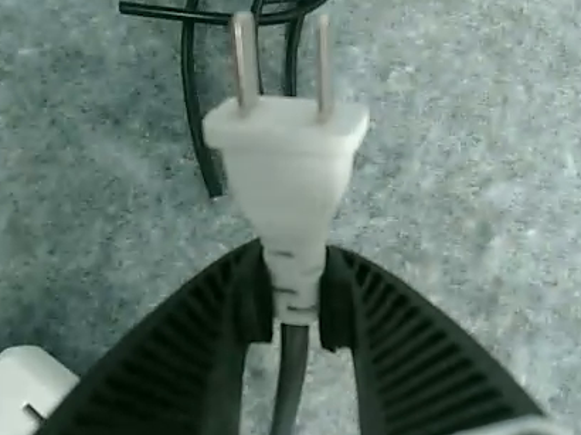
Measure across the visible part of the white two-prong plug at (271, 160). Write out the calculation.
Real size: about 2.2 cm
Endpoints: (204, 142), (349, 181)
Size in pixels = sqrt((349 - 204)^2 + (181 - 142)^2) = 150 px
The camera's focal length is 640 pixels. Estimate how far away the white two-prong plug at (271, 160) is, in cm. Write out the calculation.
Depth = focal length * real size / size in pixels = 640 * 2.2 / 150 = 9.4 cm
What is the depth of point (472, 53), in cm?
22.4
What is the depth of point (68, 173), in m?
0.20
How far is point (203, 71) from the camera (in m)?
0.21
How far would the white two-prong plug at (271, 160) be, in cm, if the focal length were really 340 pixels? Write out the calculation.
Depth = focal length * real size / size in pixels = 340 * 2.2 / 150 = 5.0 cm
